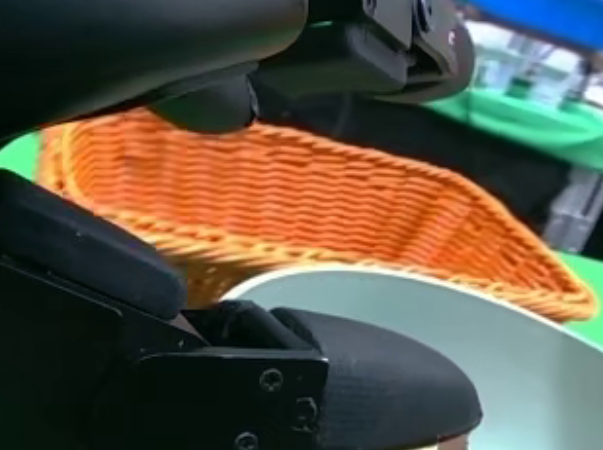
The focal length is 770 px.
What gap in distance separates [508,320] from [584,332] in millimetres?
278

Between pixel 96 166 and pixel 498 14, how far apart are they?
70.2 centimetres

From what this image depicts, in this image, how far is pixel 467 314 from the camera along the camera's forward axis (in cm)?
33.0

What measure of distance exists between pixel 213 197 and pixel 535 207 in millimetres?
709

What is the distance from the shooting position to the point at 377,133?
992 millimetres

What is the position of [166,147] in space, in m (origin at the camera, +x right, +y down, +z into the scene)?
(-0.082, -0.048, 0.477)

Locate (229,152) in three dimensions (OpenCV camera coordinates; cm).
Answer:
(-4.5, -4.5, 48.9)

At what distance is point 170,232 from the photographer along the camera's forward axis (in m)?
0.320

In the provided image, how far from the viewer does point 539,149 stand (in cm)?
104.1

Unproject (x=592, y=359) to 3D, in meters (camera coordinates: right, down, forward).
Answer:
(0.122, 0.057, 0.316)

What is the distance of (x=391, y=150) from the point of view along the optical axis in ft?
3.302

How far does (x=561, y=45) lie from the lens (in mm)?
1036

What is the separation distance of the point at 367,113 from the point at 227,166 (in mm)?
517

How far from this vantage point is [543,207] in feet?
3.563

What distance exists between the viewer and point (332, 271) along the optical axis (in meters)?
0.306

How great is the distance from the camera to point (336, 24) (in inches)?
5.70
